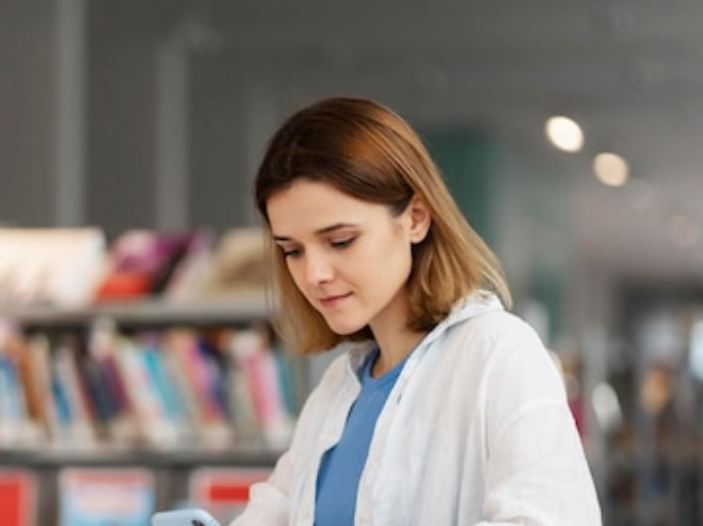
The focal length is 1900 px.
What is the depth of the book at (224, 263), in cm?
531.2
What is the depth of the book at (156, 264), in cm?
542.2
